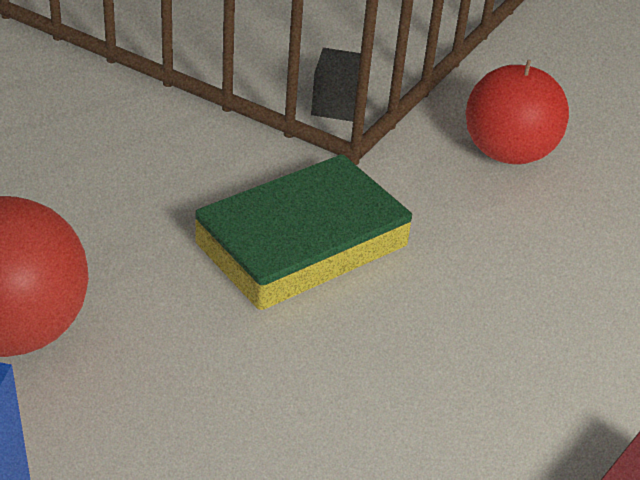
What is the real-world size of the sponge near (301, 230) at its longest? approx. 0.109 meters
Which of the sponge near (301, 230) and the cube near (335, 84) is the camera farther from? the cube
